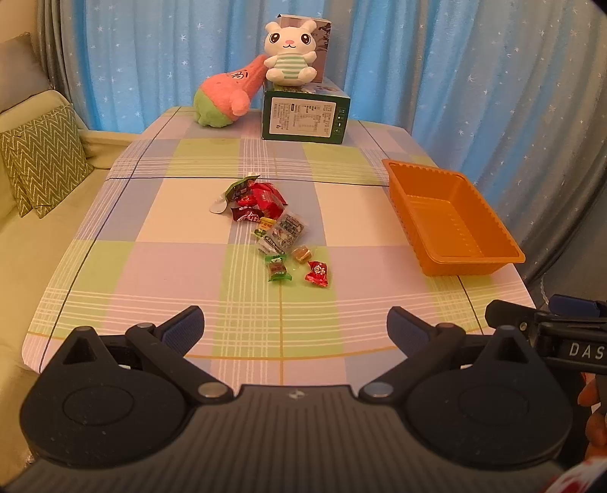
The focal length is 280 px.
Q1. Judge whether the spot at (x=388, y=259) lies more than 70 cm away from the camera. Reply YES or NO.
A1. NO

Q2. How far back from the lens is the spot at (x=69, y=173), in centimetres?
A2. 92.8 cm

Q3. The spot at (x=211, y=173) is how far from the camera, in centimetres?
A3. 53.5 cm

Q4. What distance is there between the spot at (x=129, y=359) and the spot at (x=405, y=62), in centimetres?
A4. 102.4 cm

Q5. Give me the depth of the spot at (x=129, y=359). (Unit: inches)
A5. 3.1 in

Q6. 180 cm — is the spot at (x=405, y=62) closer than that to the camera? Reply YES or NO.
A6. YES

